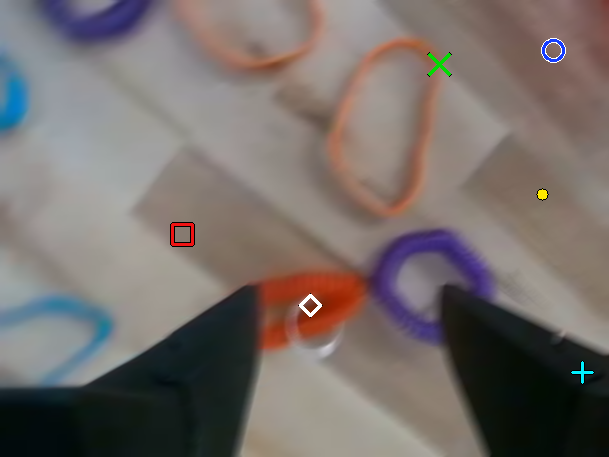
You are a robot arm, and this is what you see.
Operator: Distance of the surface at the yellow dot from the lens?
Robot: 17.9 centimetres
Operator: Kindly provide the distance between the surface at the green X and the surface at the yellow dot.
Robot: 7.4 centimetres
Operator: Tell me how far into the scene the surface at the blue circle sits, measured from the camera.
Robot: 17.0 centimetres
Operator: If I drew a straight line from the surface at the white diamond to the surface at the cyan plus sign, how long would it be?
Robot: 12.3 centimetres
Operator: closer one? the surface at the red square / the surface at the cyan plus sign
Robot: the surface at the cyan plus sign
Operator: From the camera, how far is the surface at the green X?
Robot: 17.0 centimetres
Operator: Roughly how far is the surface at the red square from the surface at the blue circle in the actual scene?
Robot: 17.7 centimetres
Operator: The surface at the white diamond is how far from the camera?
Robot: 17.6 centimetres
